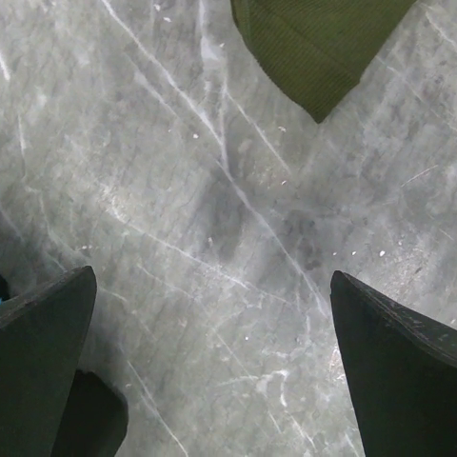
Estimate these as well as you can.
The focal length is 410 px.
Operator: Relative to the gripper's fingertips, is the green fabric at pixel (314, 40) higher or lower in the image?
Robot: Higher.
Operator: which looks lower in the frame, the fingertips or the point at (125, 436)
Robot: The point at (125, 436).
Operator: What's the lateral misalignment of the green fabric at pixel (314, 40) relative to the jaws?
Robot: Right by 1.9 in.
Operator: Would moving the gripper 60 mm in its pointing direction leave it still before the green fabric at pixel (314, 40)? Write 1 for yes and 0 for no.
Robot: 1
